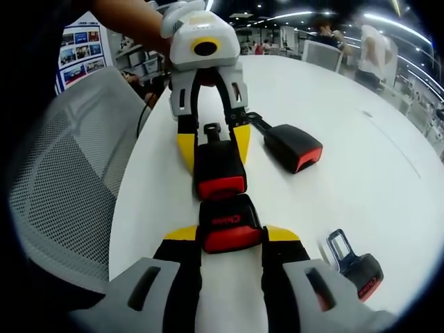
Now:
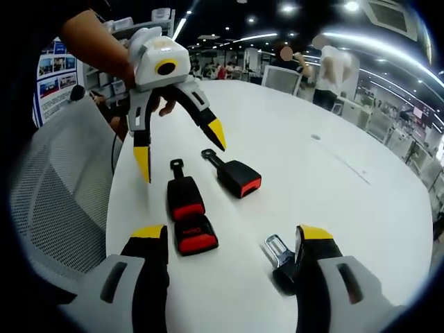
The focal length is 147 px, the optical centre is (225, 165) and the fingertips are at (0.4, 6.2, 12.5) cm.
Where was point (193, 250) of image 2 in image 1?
[227, 248]
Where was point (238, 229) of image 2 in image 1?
[292, 217]
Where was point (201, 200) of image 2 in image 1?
[243, 171]
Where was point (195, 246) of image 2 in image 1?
[231, 244]
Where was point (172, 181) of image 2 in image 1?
[203, 145]
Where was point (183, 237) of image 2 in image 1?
[213, 230]
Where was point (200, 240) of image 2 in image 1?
[238, 235]
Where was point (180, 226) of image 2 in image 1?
[208, 213]
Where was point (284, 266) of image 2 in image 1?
[348, 275]
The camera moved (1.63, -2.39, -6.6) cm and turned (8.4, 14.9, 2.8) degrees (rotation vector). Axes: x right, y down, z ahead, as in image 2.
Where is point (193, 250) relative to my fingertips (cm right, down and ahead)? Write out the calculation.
In image 1: (227, 248)
Lens distortion: too large to triangulate
Depth ≈ 15.9 cm
Right of the camera ≈ -4.1 cm
Down from the camera ≈ 10.7 cm
Offset = (right, down, depth) − fingertips = (-4.1, 10.7, 15.9) − (0.4, 6.2, 12.5) = (-4.5, 4.5, 3.4) cm
Between the fingers? no
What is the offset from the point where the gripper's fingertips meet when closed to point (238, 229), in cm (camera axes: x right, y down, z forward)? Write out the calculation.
In image 1: (292, 217)
Lens distortion: too large to triangulate
Depth ≈ 20.2 cm
Right of the camera ≈ 1.8 cm
Down from the camera ≈ 9.4 cm
Offset = (right, down, depth) − fingertips = (1.8, 9.4, 20.2) − (0.4, 6.2, 12.5) = (1.4, 3.2, 7.7) cm
Between the fingers? no
